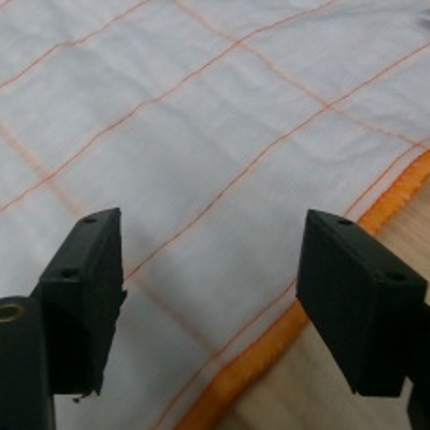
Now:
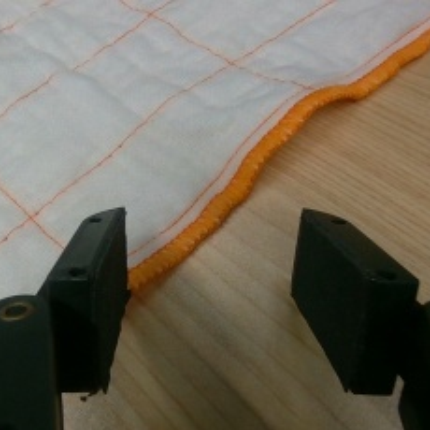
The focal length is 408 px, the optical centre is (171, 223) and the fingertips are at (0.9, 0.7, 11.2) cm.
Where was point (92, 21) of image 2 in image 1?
[174, 43]
